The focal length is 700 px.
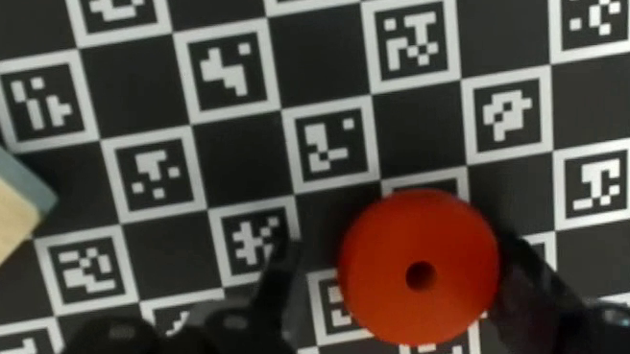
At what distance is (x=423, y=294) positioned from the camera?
15.2 cm

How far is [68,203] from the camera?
153 millimetres

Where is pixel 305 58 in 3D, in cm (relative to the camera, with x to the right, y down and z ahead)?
(-0.2, -2.5, 15.1)

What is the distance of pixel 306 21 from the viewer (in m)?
0.149

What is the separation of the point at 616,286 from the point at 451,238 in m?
0.055

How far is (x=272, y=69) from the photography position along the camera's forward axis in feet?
0.495

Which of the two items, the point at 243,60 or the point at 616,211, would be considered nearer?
the point at 243,60

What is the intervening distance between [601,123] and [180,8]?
0.320ft

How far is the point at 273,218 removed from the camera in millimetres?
161

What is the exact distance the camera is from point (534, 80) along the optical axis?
15.9cm

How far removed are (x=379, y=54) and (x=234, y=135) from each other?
36 mm

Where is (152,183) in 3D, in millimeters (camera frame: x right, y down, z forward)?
(-36, 2, 155)

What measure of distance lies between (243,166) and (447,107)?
47mm

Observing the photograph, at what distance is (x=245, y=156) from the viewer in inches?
6.13

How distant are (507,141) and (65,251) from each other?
10.3 cm

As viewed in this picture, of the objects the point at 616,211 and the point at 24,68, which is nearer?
the point at 24,68

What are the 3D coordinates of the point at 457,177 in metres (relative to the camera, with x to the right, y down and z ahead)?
(0.032, 0.000, 0.164)

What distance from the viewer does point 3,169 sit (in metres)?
0.139

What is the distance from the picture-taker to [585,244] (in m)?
0.173

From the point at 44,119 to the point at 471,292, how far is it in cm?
9.9
